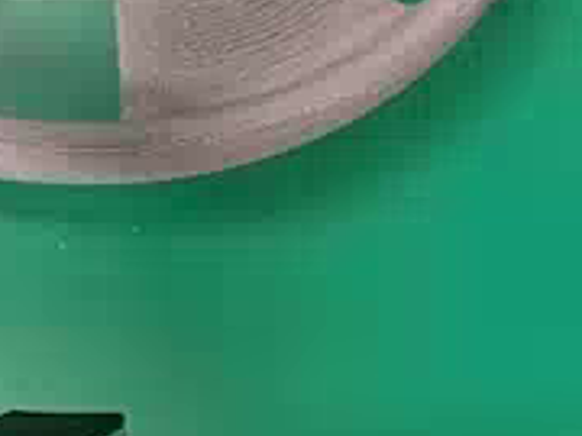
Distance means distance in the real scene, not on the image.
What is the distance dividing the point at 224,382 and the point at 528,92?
0.186m

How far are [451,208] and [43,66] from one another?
0.598 ft

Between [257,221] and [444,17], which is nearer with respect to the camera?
[444,17]

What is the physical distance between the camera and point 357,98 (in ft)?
0.892

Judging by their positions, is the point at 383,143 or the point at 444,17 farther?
the point at 383,143

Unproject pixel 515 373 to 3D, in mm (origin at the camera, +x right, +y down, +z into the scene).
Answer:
(103, 72, 310)

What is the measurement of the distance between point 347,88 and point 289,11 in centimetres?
5.7

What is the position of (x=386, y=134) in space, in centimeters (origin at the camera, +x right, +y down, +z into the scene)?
(4.2, -3.7, 30.7)

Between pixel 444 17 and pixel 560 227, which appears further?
pixel 560 227

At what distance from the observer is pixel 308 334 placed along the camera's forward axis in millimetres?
310

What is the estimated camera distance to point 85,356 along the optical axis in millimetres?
316

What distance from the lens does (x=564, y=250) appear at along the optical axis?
309 mm

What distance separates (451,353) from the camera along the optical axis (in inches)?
12.23

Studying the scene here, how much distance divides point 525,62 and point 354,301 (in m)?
0.134

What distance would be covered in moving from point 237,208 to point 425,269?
86 millimetres

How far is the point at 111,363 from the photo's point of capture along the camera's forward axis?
12.41 inches

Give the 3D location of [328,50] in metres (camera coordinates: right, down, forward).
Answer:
(0.016, -0.072, 0.302)

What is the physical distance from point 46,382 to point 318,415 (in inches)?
4.42

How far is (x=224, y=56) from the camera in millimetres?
308

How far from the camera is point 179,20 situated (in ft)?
1.018

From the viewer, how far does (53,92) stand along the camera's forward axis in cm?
31.9
